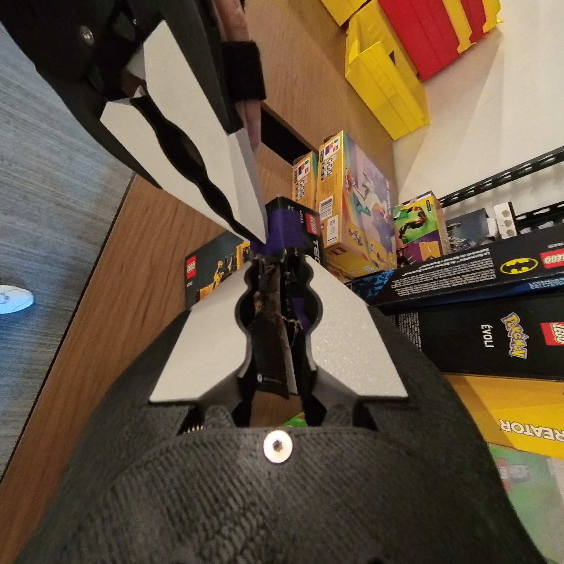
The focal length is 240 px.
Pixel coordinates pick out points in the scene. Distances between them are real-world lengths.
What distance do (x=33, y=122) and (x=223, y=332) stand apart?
1.745 meters

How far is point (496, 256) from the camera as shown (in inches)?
9.19

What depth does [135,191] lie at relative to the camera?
23.2cm

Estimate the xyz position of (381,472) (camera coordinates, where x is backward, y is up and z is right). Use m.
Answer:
(-0.046, -0.037, 0.019)

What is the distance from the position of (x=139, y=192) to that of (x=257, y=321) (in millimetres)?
192

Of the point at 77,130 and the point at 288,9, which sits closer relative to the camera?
the point at 288,9

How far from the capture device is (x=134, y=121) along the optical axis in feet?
0.377

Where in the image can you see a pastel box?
(360, 213)

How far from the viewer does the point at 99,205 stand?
4.025ft

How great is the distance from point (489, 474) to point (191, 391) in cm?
7.1

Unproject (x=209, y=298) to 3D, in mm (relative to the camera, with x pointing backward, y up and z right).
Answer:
(-101, -7, -31)

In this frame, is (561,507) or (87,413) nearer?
(87,413)

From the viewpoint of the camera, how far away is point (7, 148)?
104.9 cm

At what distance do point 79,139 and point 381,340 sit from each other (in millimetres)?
1758

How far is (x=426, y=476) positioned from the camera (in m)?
0.046

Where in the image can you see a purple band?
[290, 226]

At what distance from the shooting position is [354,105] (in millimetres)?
638

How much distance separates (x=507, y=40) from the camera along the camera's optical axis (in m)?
0.611

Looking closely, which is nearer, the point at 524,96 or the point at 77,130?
the point at 524,96
